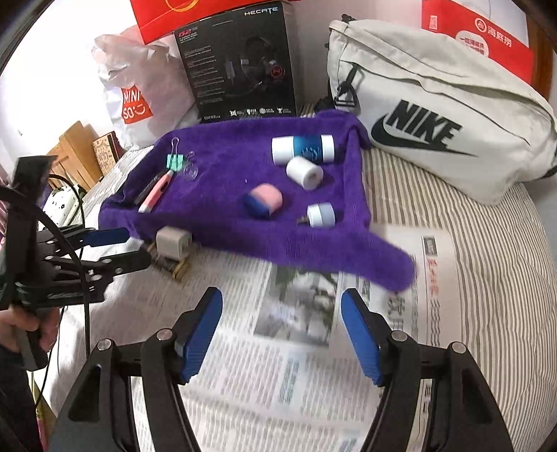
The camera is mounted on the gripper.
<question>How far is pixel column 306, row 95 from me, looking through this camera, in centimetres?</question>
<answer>It's 42.2 centimetres away.</answer>
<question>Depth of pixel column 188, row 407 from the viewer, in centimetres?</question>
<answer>Somewhere near 11.9 centimetres.</answer>
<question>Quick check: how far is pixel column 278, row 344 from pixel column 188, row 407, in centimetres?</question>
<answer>About 9.5 centimetres, straight-line.</answer>
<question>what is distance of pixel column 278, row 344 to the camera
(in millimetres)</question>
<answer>152 millimetres, roughly.</answer>
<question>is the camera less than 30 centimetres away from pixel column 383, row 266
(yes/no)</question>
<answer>yes</answer>
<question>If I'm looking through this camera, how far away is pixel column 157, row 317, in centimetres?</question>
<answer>About 17.7 centimetres.</answer>
